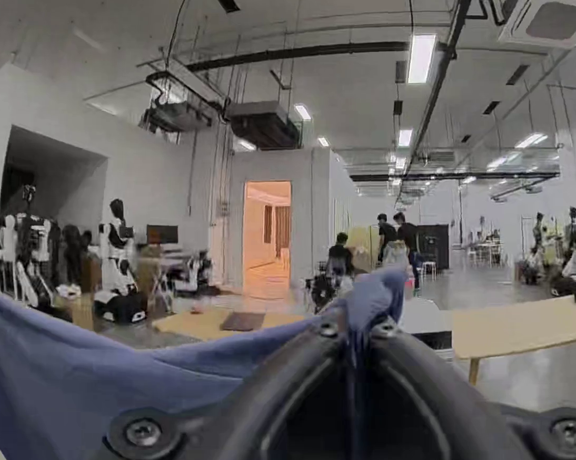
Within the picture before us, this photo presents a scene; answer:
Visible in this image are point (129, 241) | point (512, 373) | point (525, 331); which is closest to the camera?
point (525, 331)

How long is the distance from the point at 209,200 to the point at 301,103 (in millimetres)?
4325

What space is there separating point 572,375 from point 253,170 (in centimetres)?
653.8

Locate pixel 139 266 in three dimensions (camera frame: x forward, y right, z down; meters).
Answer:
(4.497, -2.386, 0.635)

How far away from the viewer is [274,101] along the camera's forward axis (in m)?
5.015

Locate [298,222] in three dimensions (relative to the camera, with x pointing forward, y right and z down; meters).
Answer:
(6.406, 0.226, -0.165)

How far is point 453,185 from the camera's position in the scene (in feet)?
24.269

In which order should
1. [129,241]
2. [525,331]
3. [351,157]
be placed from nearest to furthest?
[525,331] < [129,241] < [351,157]

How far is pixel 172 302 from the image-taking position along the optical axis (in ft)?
13.106

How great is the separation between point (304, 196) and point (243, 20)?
386.6 cm

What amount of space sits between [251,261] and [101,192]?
3533 millimetres

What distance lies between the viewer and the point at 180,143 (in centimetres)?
631.6

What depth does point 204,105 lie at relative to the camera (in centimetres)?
583.6

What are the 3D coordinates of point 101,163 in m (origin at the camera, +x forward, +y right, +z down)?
(4.557, -3.277, -0.977)

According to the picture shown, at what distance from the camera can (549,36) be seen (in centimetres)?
173.3

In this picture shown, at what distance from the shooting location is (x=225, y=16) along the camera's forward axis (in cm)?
472.8

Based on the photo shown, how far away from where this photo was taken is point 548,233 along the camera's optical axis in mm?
4444

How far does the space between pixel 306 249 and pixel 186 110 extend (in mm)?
3679

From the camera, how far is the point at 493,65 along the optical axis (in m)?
5.081

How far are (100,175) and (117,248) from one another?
1804 mm

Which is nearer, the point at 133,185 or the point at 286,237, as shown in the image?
the point at 133,185

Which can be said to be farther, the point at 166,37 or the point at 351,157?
the point at 351,157

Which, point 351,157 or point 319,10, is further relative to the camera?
point 351,157
